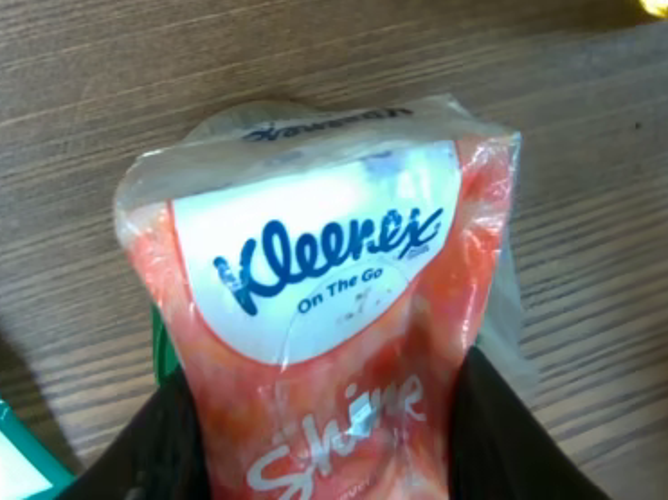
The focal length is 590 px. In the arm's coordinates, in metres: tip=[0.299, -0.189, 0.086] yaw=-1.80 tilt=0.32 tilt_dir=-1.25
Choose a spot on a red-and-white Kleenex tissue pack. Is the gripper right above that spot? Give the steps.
Red-and-white Kleenex tissue pack: pixel (330, 267)
Going straight down, the gripper lands at: (342, 384)
Error right in the image ≈ -0.006 m
Error up in the image ≈ 0.028 m
Image right, in the arm's axes = (cos(yaw), sin(yaw)) = (cos(-1.80), sin(-1.80)) = (-0.227, -0.974)
Image up, in the arm's axes = (-sin(yaw), cos(yaw)) = (0.974, -0.227)
Move = error right × image right + error up × image up = -0.006 × (-0.227, -0.974) + 0.028 × (0.974, -0.227) = (0.029, -0.001) m
Goal = tip + move = (0.299, -0.189) + (0.029, -0.001) = (0.328, -0.190) m
Distance to move = √(0.029² + (-0.001)²) = 0.029 m
Lined up (within 0.02 m)? 0.029 ≥ 0.02, so no
